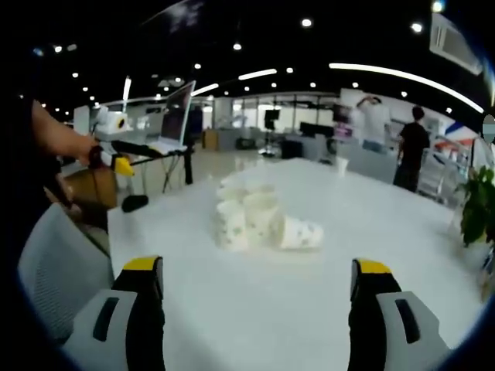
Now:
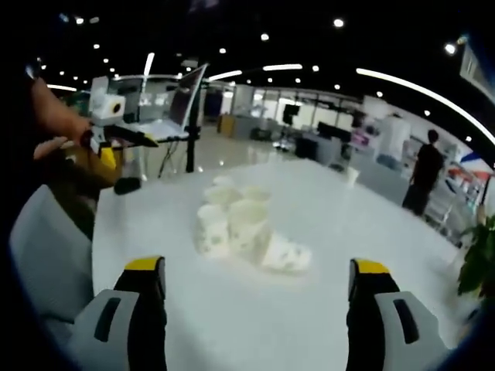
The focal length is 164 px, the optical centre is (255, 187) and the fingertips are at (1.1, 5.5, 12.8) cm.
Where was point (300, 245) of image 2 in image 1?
[312, 223]
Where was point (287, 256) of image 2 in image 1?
[302, 233]
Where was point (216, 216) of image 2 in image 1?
[234, 208]
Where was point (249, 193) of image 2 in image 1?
[255, 188]
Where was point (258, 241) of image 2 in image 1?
[272, 229]
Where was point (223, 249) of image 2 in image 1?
[243, 239]
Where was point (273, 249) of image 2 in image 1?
[289, 229]
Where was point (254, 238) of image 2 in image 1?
[268, 226]
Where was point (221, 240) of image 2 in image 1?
[241, 231]
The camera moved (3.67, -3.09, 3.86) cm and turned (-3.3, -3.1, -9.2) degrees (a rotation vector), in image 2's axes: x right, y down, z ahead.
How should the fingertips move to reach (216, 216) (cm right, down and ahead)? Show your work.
Same point in image 1: (234, 208)
Lens distortion: small
Without the rotation = (234, 208) rotated by (3.3, 3.1, 9.2) degrees = (241, 196)
Parallax in x = 241 − 216 = 25 px
Pixels from centre = 241 − 255 = -14 px
Depth = (focal length × move right − pixels from centre × move ahead) / parallax = (164 × 3.67 − (-14) × 3.86) / 25 = (601.88 − (-54.04)) / 25 = 655.92 / 25 = 26.2 cm
Right of the camera = (x − centre x) × depth / focal length = (216 − 255) × 26.2 / 164 = -6.2 cm
Down from the camera = (y − centre y) × depth / focal length = (216 − 187) × 26.2 / 164 = 4.6 cm
Offset = (right, down, depth) − fingertips = (-6.2, 4.6, 26.2) − (1.1, 5.5, 12.8) = (-7.3, -0.9, 13.4) cm
Is that point where the fingertips would close? no
